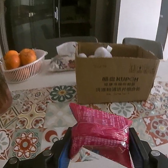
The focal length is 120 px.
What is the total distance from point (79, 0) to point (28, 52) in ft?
4.36

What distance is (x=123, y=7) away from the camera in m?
1.23

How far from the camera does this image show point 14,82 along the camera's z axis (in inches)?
19.42

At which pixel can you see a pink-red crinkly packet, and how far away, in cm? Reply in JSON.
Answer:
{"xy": [100, 131], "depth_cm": 8.9}

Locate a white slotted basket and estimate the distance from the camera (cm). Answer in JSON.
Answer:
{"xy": [23, 72], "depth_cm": 47.9}

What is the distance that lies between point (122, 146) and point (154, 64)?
11.26 inches

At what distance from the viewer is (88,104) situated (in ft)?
1.20

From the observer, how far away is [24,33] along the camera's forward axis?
1419mm

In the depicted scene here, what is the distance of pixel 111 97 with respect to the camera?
0.35m

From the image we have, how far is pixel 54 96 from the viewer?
1.341 ft

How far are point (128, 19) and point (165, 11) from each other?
2003mm

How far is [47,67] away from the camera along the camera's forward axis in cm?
60.2

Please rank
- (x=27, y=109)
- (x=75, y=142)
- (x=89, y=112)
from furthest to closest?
(x=27, y=109), (x=89, y=112), (x=75, y=142)

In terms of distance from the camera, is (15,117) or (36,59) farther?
(36,59)

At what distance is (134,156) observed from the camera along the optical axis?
2.85 inches

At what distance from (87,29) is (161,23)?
217.6 cm

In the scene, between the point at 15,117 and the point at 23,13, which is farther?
the point at 23,13

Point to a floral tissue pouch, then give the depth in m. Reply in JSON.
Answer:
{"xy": [62, 62], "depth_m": 0.538}

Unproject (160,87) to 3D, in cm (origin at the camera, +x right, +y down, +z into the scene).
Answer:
(32.2, 0.7, 44.3)

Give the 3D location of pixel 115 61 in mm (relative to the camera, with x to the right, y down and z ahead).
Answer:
(75, -57, 286)
